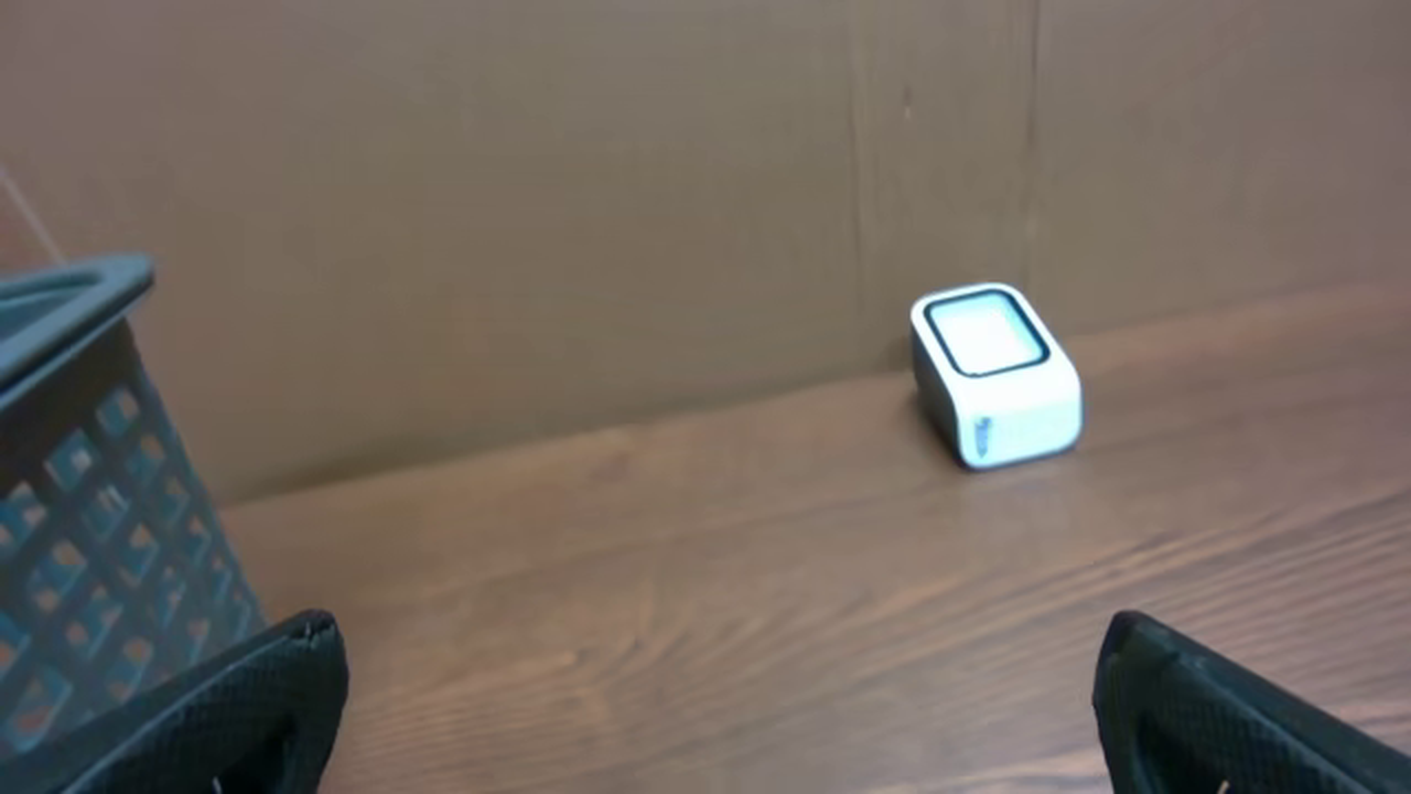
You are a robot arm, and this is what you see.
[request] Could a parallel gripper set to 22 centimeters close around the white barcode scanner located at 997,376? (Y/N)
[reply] Y
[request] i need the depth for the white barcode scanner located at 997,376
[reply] Roughly 50.1 centimeters.
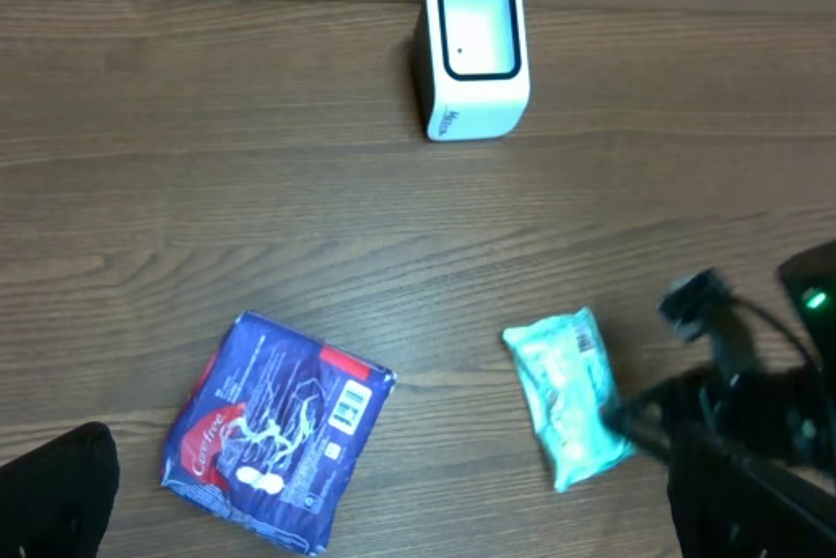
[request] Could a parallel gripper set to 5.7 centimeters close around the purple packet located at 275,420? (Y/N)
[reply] N
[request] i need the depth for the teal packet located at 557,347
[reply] Roughly 44.8 centimeters.
